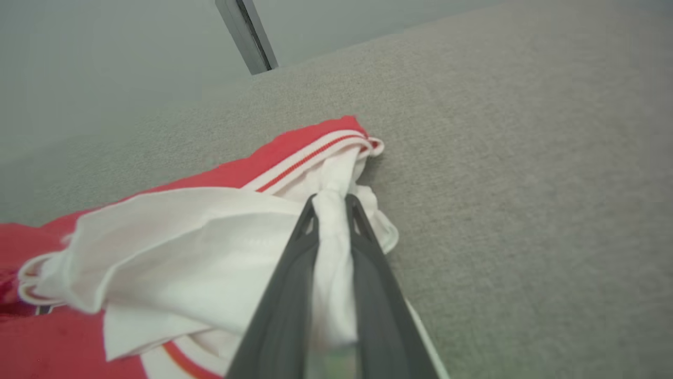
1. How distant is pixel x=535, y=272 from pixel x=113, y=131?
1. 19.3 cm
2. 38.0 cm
2
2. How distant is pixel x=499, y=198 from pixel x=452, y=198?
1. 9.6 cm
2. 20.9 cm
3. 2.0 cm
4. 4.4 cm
3
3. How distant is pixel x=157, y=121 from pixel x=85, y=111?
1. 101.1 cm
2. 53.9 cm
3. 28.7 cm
2
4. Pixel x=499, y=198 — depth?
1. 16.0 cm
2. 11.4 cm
2
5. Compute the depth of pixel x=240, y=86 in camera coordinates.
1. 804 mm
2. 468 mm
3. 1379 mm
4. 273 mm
4
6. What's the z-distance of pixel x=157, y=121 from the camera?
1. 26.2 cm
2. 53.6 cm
1
